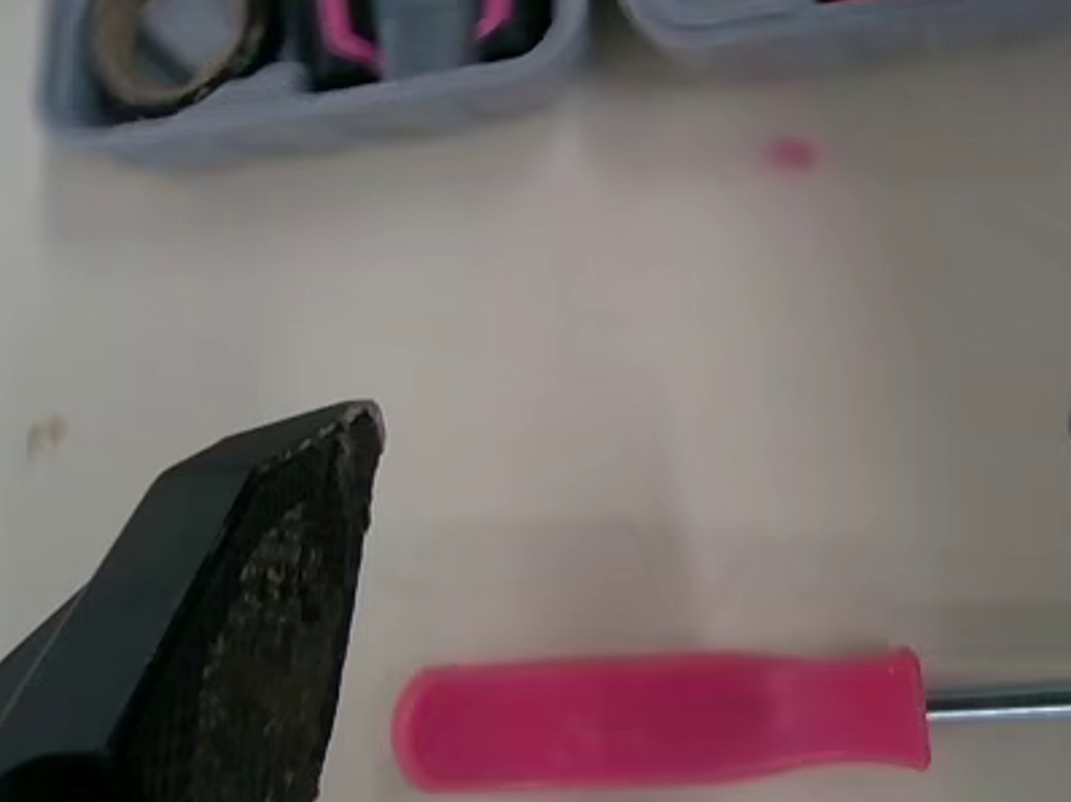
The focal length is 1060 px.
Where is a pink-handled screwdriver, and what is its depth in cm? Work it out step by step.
Pixel: (657, 722)
Endpoints: (776, 659), (780, 772)
Size in pixels = √((780 - 776)² + (772 - 659)²) = 113 px
Actual size ≈ 1.6 cm
Depth = focal length · actual size / size in pixels = 1060 · 1.6 / 113 = 15.0 cm
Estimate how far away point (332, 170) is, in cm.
20.9
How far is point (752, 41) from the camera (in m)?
0.183
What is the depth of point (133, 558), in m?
0.067
